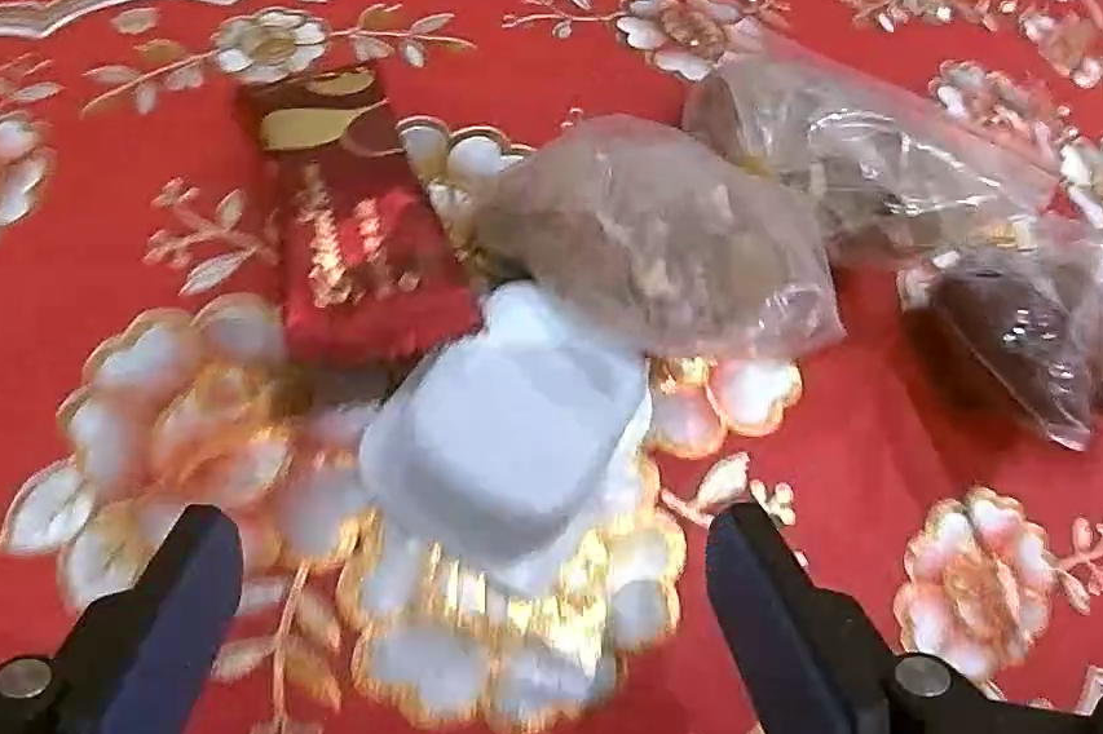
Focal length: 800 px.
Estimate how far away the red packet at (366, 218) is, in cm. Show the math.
Real size ≈ 3.1 cm
Endpoints: (274, 237), (431, 206)
Size in the image = √((431 − 274)² + (237 − 206)²) = 160 px
Distance = focal length × real size ÷ size in the image = 800 × 3.1 ÷ 160 = 15.5 cm
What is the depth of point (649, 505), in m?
0.146
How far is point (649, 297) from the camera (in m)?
0.129
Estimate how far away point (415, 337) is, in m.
0.139
